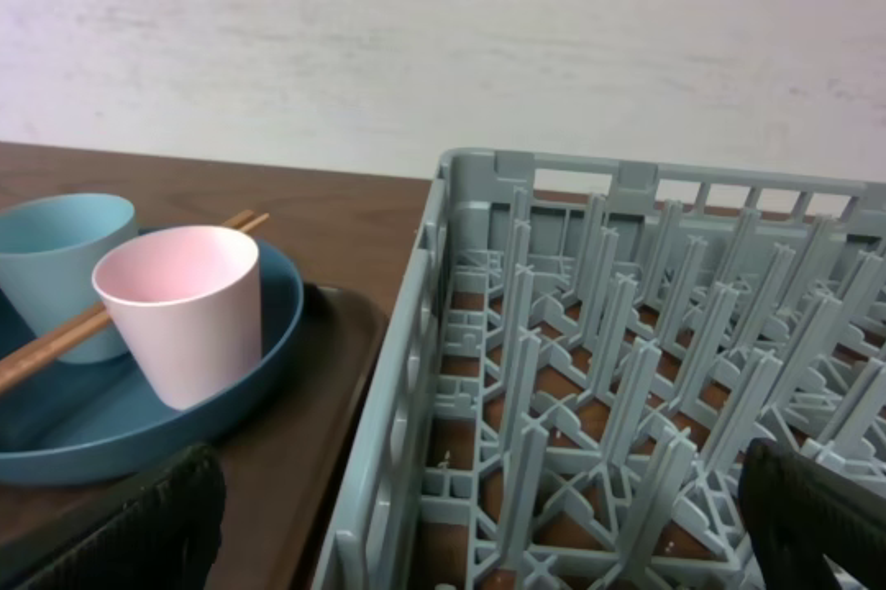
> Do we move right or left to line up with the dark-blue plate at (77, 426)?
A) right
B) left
B
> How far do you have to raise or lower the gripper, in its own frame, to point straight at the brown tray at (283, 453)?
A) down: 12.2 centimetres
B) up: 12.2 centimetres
A
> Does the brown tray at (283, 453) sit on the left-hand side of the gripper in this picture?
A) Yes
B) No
A
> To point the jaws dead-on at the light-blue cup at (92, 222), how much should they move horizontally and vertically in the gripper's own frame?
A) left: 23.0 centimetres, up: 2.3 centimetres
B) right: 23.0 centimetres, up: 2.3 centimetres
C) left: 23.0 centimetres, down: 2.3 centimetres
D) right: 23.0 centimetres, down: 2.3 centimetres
C
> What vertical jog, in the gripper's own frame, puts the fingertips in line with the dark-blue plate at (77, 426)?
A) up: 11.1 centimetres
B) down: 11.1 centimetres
B
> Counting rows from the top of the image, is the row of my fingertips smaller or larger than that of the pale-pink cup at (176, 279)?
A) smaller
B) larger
B
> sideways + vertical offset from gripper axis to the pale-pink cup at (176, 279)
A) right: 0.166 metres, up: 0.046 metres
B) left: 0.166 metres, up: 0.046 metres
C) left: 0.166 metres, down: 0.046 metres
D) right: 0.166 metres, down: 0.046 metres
C
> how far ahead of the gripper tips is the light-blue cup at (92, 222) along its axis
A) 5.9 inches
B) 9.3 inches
B
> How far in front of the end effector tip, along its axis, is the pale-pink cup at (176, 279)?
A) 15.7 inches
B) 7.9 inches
B
